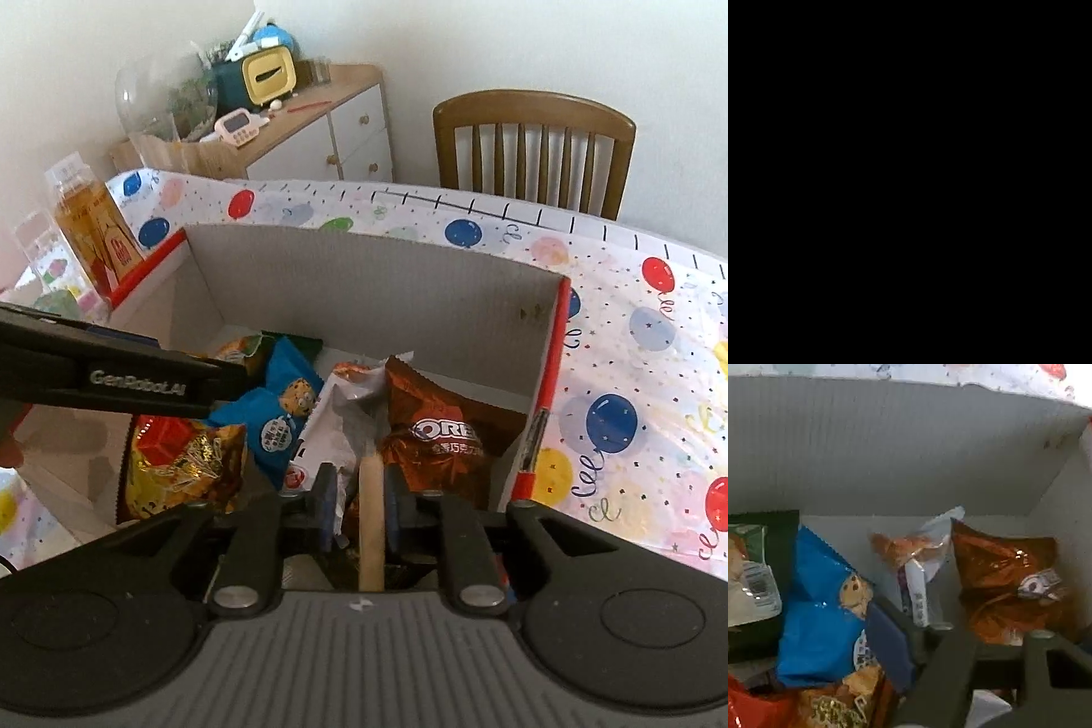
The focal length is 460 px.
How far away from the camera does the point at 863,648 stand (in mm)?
205

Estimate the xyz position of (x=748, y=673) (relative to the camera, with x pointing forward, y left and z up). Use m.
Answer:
(0.195, 0.071, -0.060)

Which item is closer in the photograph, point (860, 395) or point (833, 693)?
point (833, 693)

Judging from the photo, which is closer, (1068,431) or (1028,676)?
(1028,676)

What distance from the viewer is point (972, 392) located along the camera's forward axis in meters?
0.22

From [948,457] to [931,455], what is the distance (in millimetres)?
10

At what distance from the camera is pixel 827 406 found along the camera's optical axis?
0.21m

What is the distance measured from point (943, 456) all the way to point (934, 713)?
198 mm

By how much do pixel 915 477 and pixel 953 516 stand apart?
0.114 feet

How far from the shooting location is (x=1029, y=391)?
0.41 metres

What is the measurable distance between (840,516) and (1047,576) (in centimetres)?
13.1

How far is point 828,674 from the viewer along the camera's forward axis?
0.610 ft

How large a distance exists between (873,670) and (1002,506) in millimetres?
166

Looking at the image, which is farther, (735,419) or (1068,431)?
(1068,431)

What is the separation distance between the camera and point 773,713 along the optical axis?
0.17 m

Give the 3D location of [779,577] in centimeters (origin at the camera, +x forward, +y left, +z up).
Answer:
(21.8, 6.3, -1.6)

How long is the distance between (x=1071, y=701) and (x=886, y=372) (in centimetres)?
34.7

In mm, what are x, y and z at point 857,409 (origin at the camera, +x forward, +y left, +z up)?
(215, 24, 66)

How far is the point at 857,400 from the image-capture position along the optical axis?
8.27 inches

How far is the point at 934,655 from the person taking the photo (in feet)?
0.30

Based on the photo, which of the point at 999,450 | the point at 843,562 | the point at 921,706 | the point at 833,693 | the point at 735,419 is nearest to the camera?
the point at 921,706

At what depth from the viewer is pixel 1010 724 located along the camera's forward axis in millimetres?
67

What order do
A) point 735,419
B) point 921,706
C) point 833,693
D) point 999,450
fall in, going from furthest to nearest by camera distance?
point 999,450 → point 735,419 → point 833,693 → point 921,706
